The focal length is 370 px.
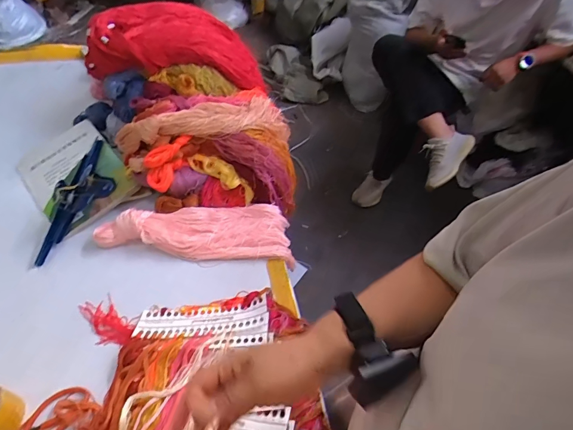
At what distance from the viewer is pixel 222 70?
100.2 centimetres

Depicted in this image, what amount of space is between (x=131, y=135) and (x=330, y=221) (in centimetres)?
125.9

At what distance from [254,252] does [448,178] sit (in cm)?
94.7

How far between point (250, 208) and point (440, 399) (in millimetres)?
678

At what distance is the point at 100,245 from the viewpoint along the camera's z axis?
2.695 feet

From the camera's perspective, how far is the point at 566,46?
1.606 metres

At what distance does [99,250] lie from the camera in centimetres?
83.6

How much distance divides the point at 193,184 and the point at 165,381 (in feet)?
1.469

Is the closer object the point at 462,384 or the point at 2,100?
the point at 462,384

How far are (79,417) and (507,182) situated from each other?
7.137 ft

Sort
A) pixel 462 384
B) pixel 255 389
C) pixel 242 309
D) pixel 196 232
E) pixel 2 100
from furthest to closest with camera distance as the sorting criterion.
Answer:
pixel 2 100 > pixel 196 232 > pixel 242 309 > pixel 255 389 > pixel 462 384

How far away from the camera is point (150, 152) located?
85.0 centimetres

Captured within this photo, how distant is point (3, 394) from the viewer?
0.608 m

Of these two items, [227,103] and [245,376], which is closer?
[245,376]

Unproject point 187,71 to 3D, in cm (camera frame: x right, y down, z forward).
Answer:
(-25.2, -36.3, 94.6)

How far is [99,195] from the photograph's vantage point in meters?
0.874

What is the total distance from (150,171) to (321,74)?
2123 mm

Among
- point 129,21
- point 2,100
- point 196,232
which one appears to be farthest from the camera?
point 2,100

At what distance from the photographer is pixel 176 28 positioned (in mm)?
997

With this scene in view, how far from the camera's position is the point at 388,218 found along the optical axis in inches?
80.23

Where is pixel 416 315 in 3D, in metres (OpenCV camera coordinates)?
(0.135, 0.104, 0.385)

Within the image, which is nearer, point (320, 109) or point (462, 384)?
point (462, 384)

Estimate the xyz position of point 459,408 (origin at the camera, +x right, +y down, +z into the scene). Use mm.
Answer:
(120, 134, 258)
